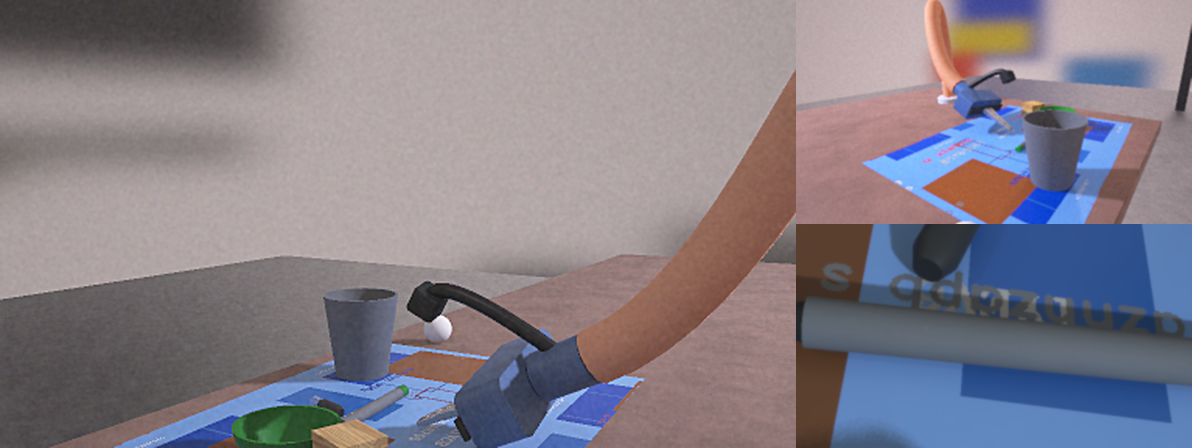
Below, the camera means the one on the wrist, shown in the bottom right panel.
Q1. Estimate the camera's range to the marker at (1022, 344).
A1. 13.0 centimetres

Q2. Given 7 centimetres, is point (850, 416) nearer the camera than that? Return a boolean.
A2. false

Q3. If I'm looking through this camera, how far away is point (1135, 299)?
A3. 16.3 centimetres

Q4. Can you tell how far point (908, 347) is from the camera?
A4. 12.6 centimetres

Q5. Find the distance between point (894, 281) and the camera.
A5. 14.7 centimetres

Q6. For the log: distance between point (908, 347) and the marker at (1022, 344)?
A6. 2.8 centimetres

